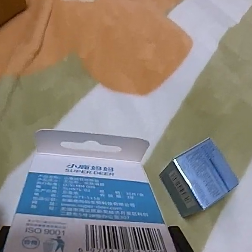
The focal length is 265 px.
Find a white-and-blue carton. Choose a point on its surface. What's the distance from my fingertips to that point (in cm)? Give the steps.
Where the fingertips would meet: at (90, 236), depth ≈ 12.9 cm
White-and-blue carton: at (86, 215), depth ≈ 10.0 cm
Ahead = object depth − fingertip depth = 10.0 − 12.9 = -2.9 cm
Right of the fingertips ≈ -0.2 cm
Down from the fingertips ≈ -1.7 cm
Straight-line distance = √(ahead² + right² + down²) = √((-2.9)² + (-0.2)² + (-1.7)²) = 3.4 cm
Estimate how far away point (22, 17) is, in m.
0.234
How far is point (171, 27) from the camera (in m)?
0.225
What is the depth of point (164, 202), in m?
0.178
